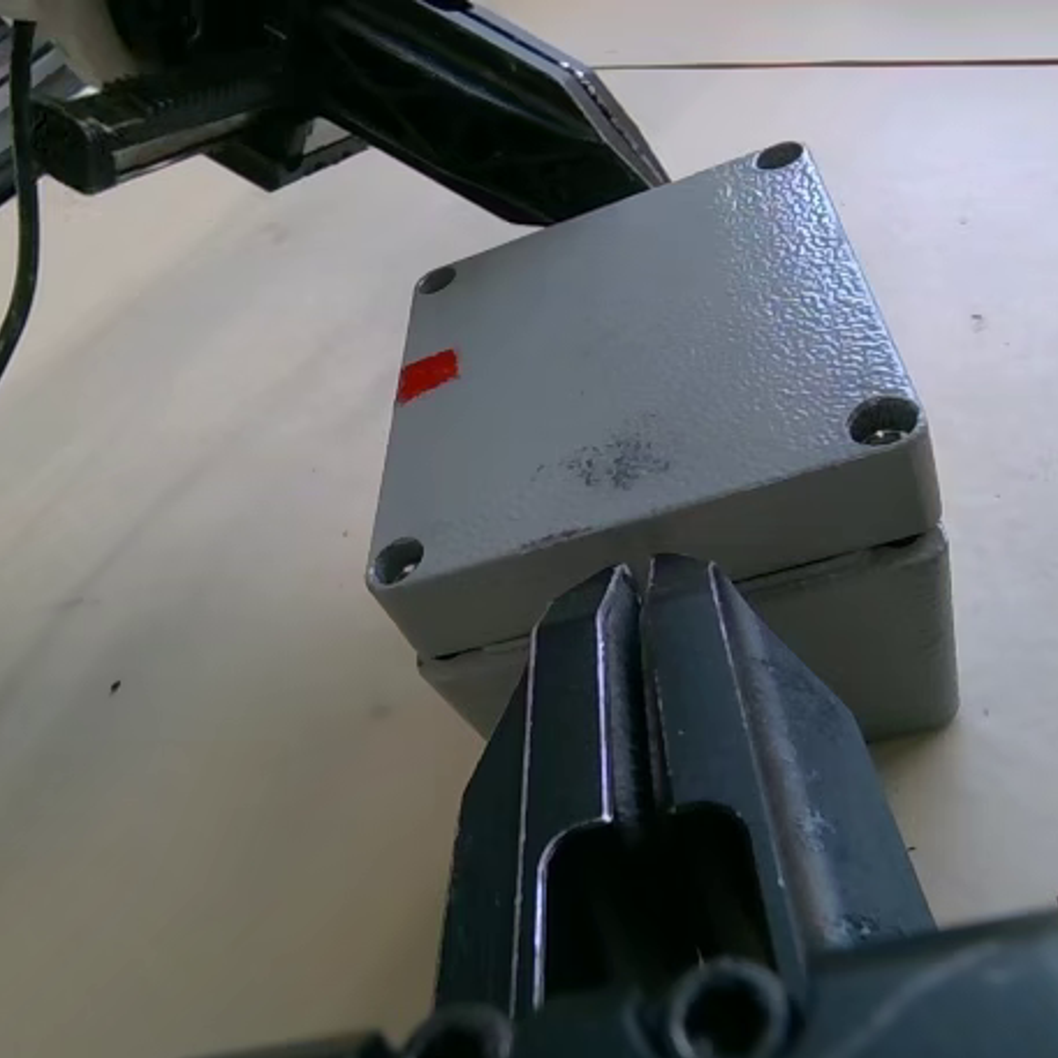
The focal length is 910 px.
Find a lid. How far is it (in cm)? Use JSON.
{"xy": [651, 385], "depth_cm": 11.7}
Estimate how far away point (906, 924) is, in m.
0.06
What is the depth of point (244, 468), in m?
0.27
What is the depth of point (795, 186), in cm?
13.3
